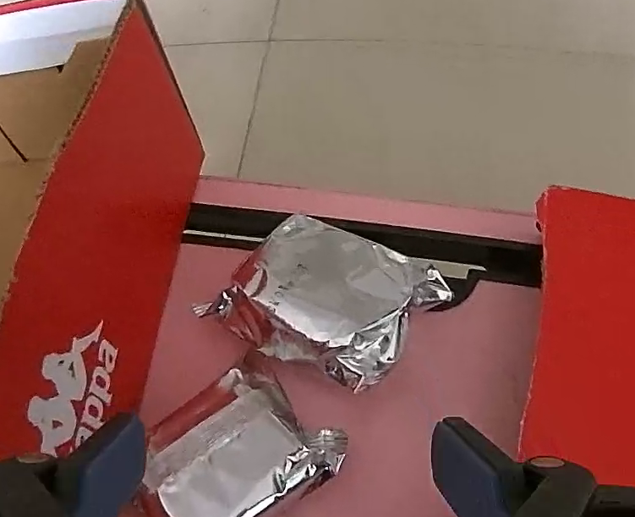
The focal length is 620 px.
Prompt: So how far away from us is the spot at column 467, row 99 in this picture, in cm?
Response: 69.1 cm

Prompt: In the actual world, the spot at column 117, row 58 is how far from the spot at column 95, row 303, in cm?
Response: 9.6 cm

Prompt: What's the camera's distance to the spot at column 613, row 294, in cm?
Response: 23.1 cm

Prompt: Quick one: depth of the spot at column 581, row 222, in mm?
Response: 247 mm

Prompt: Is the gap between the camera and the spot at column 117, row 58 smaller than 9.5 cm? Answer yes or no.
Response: no

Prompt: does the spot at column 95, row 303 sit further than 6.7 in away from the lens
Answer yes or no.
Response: yes

